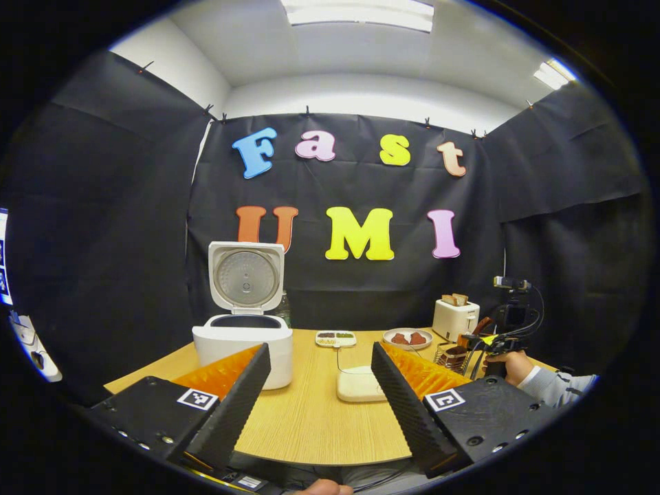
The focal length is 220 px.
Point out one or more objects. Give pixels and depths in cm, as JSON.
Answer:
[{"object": "cooker", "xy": [243, 340], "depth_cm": 35.6}]

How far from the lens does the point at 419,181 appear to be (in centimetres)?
105.5

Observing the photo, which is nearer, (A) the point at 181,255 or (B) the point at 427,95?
(A) the point at 181,255

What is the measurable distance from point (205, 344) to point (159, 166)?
3.017 ft

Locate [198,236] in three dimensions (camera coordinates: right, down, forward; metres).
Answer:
(-0.667, -0.063, 0.970)

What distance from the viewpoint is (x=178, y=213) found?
877 millimetres

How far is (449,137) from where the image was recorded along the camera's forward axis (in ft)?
3.495

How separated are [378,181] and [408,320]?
807 millimetres

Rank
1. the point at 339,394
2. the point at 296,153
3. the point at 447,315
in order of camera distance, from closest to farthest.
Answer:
the point at 339,394, the point at 447,315, the point at 296,153

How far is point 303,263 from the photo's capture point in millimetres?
1007

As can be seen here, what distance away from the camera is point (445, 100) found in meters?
1.215

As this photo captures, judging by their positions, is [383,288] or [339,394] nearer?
[339,394]

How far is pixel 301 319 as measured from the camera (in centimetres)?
97.3

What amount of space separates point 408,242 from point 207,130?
55.05 inches

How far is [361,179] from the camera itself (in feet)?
3.485

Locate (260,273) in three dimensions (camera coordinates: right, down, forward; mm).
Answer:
(-209, 87, 630)

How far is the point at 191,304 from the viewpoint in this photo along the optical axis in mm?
931

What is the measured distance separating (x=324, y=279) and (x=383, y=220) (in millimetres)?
432
